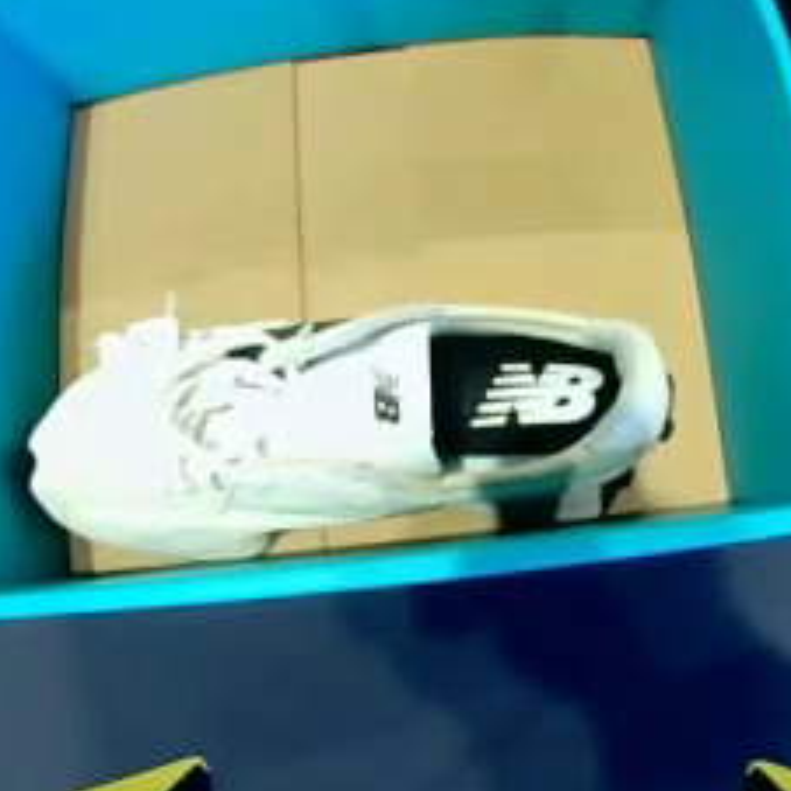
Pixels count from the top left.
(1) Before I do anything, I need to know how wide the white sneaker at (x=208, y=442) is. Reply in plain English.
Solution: 3.0 inches or so.
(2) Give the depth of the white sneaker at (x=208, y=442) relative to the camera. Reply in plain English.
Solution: Close to 10.8 inches.
